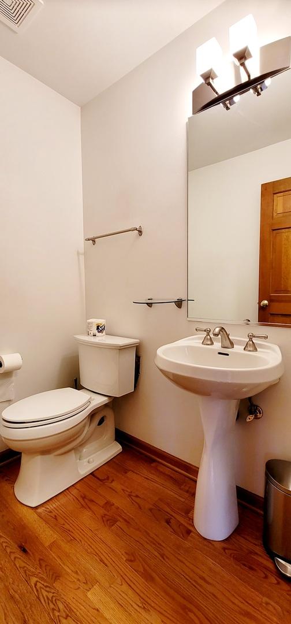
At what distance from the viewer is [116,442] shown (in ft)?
5.75

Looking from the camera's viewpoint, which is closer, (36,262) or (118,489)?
(118,489)

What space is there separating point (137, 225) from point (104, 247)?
1.07 feet

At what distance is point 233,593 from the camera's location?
36.4 inches

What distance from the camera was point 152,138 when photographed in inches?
60.4

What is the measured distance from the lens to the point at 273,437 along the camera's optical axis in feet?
3.90

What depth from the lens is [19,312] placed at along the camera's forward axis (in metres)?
1.63

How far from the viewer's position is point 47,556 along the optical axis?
41.1 inches

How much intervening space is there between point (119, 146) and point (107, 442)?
1.88 m

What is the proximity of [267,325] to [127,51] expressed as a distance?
1.66m

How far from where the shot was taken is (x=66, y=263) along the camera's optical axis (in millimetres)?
1886

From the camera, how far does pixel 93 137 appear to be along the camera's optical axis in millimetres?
1861

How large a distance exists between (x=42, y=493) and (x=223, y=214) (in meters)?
1.61

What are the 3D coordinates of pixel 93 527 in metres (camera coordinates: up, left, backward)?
(-0.94, 0.23, -1.18)

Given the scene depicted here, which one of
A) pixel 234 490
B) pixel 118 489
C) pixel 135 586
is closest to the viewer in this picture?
pixel 135 586

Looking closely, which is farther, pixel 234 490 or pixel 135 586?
pixel 234 490

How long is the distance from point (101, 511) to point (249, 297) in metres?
1.21

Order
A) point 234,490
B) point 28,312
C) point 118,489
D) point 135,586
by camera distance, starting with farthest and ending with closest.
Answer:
point 28,312
point 118,489
point 234,490
point 135,586

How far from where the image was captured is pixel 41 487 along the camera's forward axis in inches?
51.9

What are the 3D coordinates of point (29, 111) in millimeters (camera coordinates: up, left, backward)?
(1221, 704, -1639)

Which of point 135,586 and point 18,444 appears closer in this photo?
point 135,586

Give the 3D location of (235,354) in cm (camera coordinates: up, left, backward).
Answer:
(-18, -39, -116)

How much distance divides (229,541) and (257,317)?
0.94 meters
